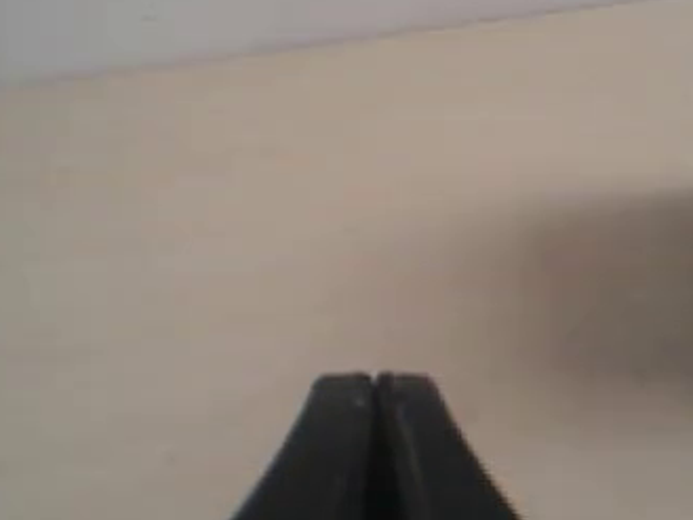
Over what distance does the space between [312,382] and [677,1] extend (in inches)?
17.38

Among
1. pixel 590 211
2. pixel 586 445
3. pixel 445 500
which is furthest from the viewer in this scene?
pixel 590 211

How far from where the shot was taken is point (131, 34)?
677 millimetres

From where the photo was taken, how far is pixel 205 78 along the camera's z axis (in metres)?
0.66

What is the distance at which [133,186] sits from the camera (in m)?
0.55

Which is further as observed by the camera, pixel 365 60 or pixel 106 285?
pixel 365 60

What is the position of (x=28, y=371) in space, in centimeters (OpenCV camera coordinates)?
(-13.0, 4.5, 43.6)

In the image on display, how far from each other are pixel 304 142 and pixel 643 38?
24.0 centimetres

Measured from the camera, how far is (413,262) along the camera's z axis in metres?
0.48

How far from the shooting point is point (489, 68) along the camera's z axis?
63.8cm

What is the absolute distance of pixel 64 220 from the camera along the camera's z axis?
0.53 meters

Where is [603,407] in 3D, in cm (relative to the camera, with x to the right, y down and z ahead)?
(9.6, 5.4, 39.0)

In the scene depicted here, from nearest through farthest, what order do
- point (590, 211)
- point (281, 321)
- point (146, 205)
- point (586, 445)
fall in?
point (586, 445) → point (281, 321) → point (590, 211) → point (146, 205)

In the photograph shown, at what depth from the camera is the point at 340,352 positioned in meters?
0.43

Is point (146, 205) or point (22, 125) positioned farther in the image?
point (22, 125)

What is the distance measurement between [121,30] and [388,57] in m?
0.18

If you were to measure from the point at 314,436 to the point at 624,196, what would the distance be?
16.95 inches

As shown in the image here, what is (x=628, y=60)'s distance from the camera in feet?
2.07

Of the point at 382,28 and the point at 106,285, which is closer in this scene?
the point at 106,285

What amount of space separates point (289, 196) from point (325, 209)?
2.3 centimetres

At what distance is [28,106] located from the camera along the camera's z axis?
65.0 centimetres

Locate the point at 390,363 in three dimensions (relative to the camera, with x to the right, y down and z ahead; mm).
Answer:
(18, 41, 420)

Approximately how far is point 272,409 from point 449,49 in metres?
0.34
